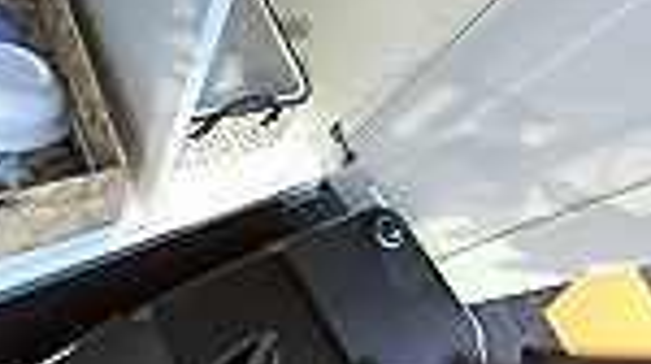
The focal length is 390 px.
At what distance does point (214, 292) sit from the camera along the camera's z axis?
0.540 m

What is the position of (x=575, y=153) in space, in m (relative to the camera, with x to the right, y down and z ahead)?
(0.325, -0.037, 0.506)

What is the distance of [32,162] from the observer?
59.1 cm

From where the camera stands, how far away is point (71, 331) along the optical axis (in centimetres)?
62.5

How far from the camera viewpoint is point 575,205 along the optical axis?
0.535 m

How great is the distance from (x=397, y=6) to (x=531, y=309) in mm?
995

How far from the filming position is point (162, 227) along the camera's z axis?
2.266 ft

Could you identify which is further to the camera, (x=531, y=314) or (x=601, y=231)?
(x=531, y=314)

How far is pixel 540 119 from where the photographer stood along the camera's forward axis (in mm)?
519

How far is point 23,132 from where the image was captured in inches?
21.68

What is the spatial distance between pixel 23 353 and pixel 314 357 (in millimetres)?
452

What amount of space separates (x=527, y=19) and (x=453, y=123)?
180mm

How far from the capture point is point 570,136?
501mm

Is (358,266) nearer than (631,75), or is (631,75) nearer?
(631,75)

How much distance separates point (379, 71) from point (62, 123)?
1.700 feet

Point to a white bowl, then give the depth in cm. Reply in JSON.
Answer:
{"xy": [10, 93], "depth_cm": 52.5}

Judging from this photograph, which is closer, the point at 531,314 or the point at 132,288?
the point at 132,288

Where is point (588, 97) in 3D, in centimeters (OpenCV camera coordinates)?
(31.6, -10.2, 46.8)
